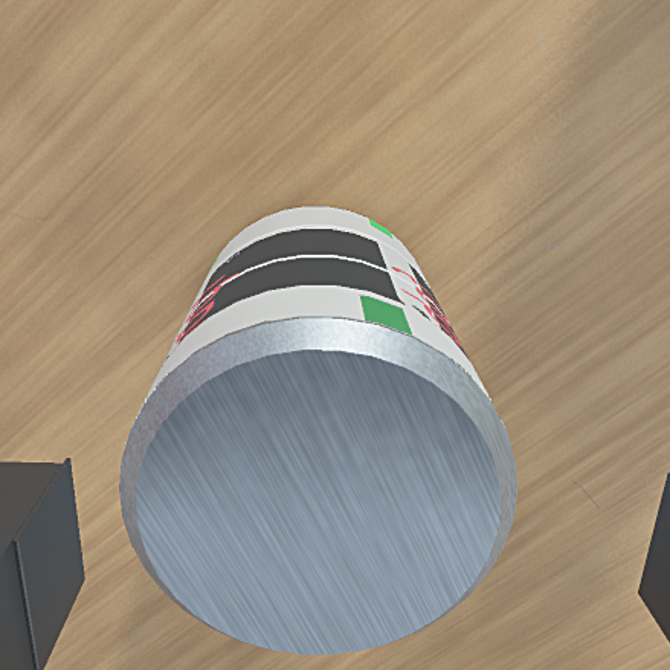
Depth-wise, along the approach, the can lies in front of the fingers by 0.013 m.
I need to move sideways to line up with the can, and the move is 0.007 m to the left.
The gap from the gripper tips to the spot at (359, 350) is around 0.029 m.
